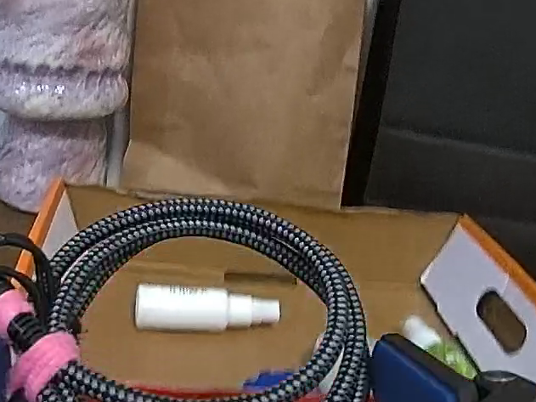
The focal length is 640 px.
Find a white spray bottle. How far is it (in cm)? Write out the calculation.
Position in the image: (198, 307)
Edge pixels: (133, 306), (280, 314)
Size in pixels = √((280 - 133)² + (314 - 306)²) = 147 px
Real size ≈ 10.0 cm
Distance from the camera = focal length · real size / size in pixels = 640 · 10.0 / 147 = 43.5 cm
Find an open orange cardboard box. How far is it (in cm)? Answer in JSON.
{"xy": [493, 298], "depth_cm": 42.0}
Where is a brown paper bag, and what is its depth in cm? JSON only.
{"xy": [248, 69], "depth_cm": 54.9}
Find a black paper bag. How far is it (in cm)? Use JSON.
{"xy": [510, 61], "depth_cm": 47.6}
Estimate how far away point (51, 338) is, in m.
0.136
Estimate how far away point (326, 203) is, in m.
0.568
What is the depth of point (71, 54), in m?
0.505
